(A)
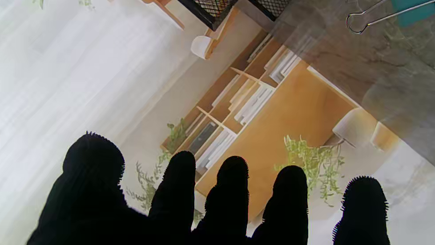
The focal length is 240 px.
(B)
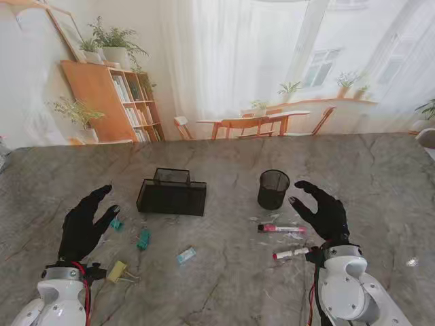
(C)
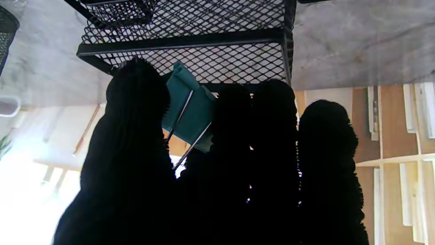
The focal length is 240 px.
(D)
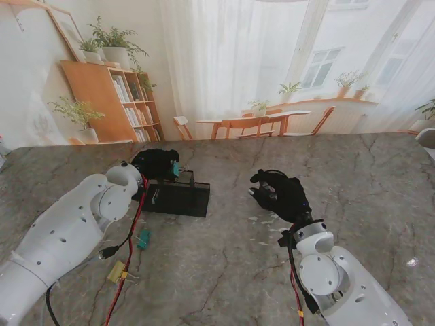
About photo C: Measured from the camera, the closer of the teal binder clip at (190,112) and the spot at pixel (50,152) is the teal binder clip at (190,112).
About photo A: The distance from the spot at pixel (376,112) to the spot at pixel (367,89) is 96 millimeters.
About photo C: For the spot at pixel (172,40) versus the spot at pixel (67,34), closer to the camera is the spot at pixel (172,40).
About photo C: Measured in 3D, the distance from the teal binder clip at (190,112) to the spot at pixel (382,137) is 269 millimeters.
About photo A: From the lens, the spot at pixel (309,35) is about 383 millimeters away.
